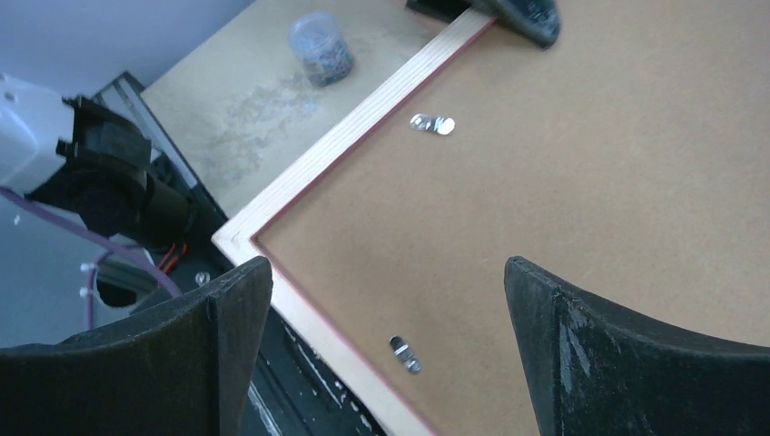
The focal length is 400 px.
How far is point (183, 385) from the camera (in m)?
0.09
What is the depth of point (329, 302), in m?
0.21
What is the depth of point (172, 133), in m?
0.50
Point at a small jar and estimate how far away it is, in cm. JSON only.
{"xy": [320, 46], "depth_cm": 41.7}
